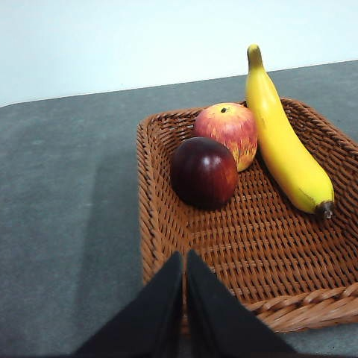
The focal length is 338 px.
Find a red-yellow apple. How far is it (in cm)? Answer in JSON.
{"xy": [227, 130], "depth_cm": 33.7}
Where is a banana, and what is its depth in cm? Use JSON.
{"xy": [284, 145], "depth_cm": 33.4}
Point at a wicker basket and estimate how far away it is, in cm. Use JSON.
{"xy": [253, 246], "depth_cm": 28.1}
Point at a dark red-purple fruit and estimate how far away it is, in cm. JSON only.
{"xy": [204, 171], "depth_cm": 29.6}
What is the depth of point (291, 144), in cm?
33.3
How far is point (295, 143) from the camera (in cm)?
33.5
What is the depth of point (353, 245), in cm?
27.0
